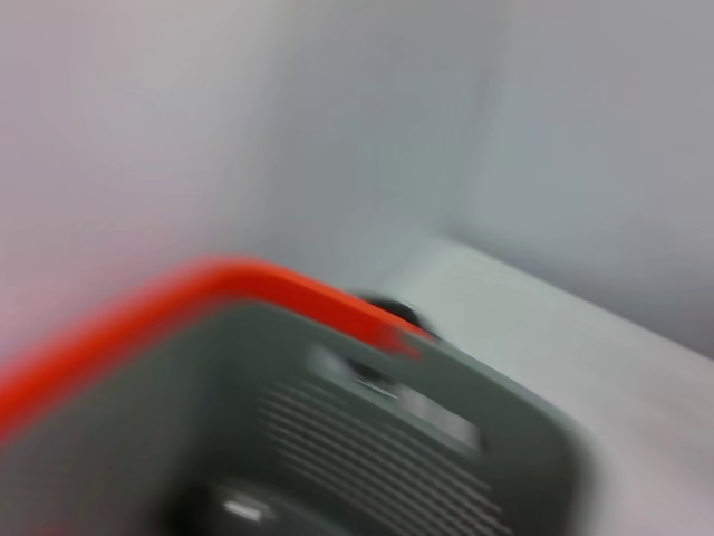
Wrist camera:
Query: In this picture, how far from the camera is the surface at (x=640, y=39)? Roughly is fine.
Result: Roughly 0.72 m.
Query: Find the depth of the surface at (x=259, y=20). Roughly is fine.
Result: Roughly 0.40 m.
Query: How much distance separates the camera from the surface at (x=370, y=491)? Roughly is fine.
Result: Roughly 0.50 m.
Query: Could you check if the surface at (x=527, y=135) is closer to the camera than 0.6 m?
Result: No.
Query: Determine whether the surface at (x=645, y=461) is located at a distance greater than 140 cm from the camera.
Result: No.
